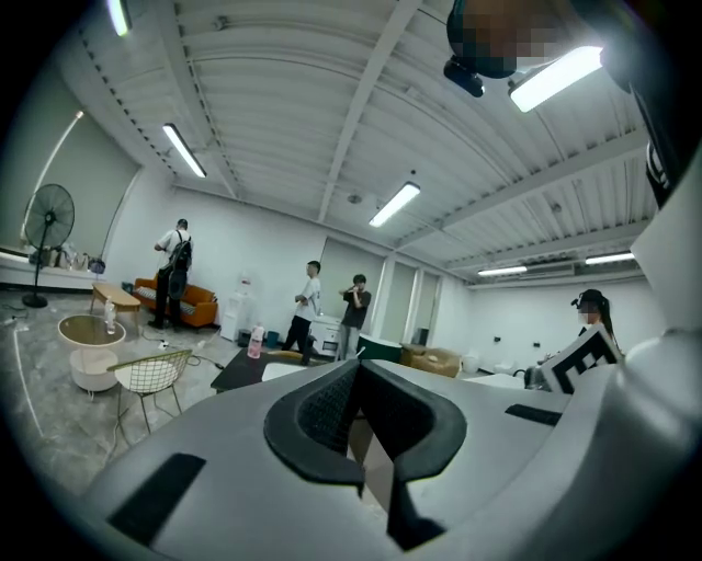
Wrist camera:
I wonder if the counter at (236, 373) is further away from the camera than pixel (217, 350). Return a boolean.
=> False
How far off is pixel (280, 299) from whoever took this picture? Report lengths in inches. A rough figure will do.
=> It's about 123 inches away.
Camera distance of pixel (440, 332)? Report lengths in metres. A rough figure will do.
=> Estimated at 4.21 metres.
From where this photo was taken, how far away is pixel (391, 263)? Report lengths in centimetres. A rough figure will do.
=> Pixel (391, 263) sits about 400 centimetres away.
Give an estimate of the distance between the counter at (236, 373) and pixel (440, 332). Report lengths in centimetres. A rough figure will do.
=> Around 478 centimetres, point to point.
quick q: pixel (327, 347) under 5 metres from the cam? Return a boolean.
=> True
